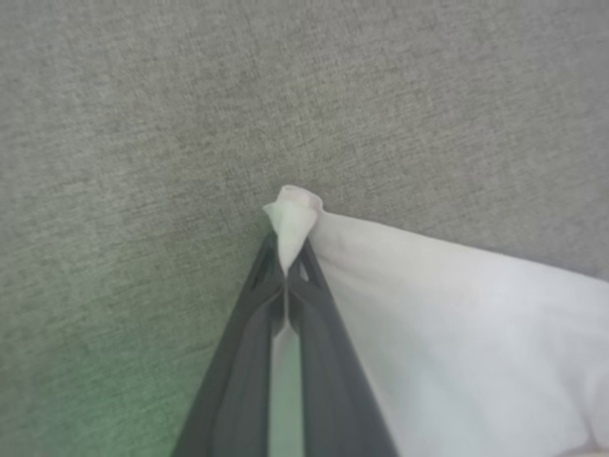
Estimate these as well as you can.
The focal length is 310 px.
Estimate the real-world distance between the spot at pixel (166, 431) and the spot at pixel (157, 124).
Roughly 3.4 in in a straight line.
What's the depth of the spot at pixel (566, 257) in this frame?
The depth is 4.2 in.
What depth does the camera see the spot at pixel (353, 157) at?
3.7 in.
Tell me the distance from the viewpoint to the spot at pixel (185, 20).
3.3 in, roughly.
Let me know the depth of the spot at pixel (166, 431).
Its depth is about 3.5 in.
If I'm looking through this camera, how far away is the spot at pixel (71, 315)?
About 3.2 in from the camera.
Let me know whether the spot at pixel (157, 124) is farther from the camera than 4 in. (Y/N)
N
